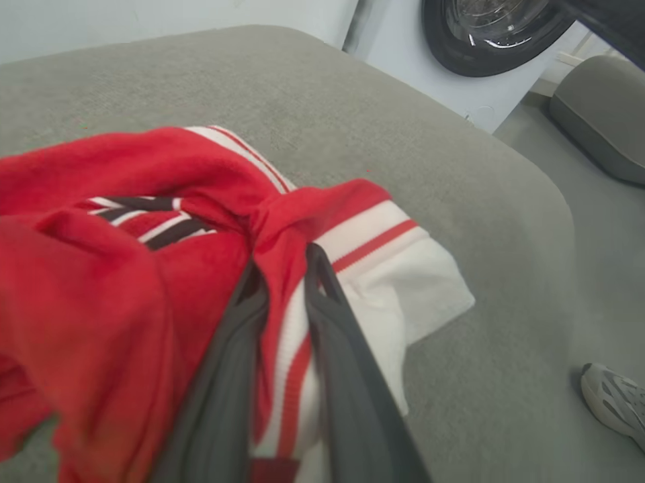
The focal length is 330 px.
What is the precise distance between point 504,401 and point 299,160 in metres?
0.200

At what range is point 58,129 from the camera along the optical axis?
0.619 ft

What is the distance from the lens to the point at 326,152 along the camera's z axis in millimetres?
267

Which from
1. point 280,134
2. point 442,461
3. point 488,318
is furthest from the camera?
point 280,134

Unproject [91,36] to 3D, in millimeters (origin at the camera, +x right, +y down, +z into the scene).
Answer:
(-326, -290, 421)

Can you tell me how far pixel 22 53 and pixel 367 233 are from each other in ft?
1.717

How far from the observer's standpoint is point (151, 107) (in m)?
0.232

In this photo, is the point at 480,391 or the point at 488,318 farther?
the point at 488,318

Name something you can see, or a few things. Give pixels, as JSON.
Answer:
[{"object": "garment", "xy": [74, 268]}, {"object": "washing machine", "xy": [490, 27]}, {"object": "grey cushion", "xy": [618, 128]}]

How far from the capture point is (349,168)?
0.866ft

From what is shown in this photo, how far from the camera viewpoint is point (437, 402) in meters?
0.171

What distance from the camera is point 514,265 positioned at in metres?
0.267

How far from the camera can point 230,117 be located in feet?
0.839

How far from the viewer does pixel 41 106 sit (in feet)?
0.652

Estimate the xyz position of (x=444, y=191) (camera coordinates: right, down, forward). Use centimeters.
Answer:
(10.8, -4.5, 29.8)

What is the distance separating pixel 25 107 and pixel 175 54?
0.157 m

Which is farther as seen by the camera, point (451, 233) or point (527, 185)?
point (527, 185)

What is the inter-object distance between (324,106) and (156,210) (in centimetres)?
25.7
